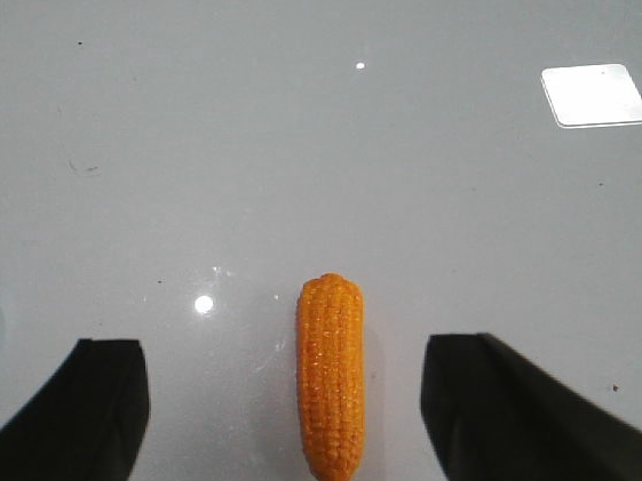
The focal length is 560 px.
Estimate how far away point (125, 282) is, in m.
0.458
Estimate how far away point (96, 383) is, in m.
0.096
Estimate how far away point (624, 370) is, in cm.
36.6
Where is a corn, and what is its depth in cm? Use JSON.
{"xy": [330, 302], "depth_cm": 37.3}
